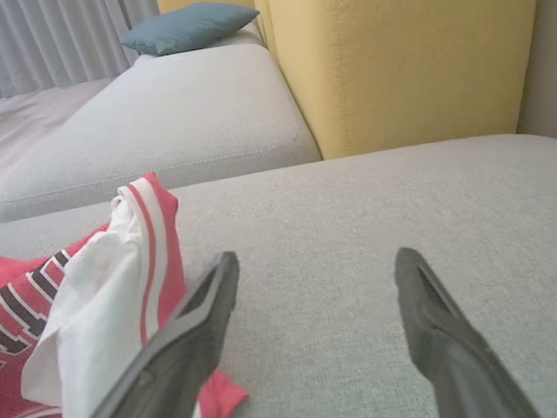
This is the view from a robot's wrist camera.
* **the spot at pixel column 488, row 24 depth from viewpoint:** 51.6 centimetres
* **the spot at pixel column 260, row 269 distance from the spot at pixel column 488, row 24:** 47.5 centimetres
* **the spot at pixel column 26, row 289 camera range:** 22.0 centimetres
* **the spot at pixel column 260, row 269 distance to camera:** 29.7 centimetres
